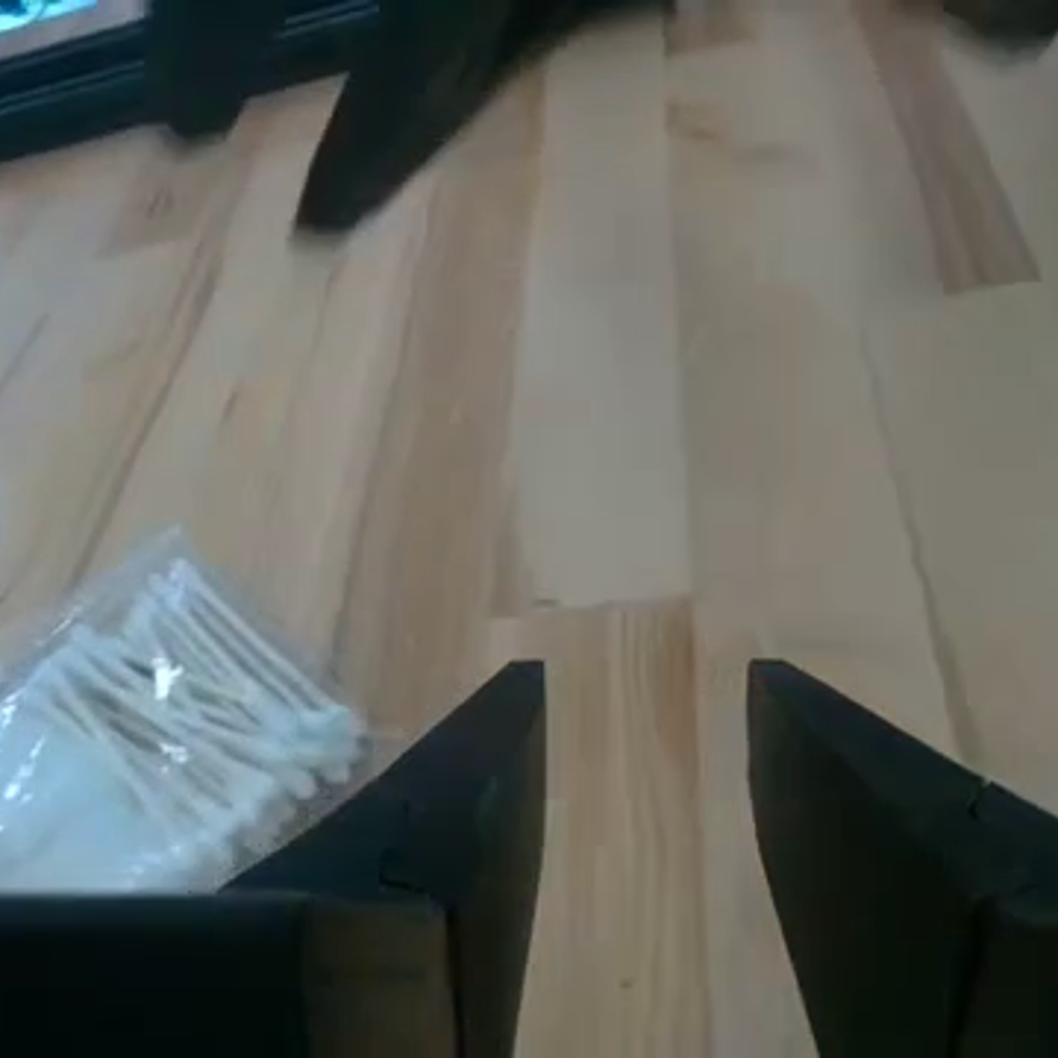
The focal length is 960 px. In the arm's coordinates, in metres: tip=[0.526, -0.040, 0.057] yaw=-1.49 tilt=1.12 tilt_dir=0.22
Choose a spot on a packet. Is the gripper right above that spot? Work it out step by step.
Packet: at (101, 747)
Going straight down, the gripper lands at: (740, 908)
Error right in the image ≈ -0.119 m
Error up in the image ≈ 0.037 m
Image right, in the arm's axes = (cos(yaw), sin(yaw)) = (cos(-1.49), sin(-1.49)) = (0.081, -0.997)
Image up, in the arm's axes = (-sin(yaw), cos(yaw)) = (0.997, 0.081)
Move = error right × image right + error up × image up = -0.119 × (0.081, -0.997) + 0.037 × (0.997, 0.081) = (0.027, 0.122) m
Goal = tip + move = (0.526, -0.040) + (0.027, 0.122) = (0.553, 0.082) m
Distance to move = √(0.027² + 0.122²) = 0.125 m
Lined up (within 0.02 m)? 0.125 ≥ 0.02, so no
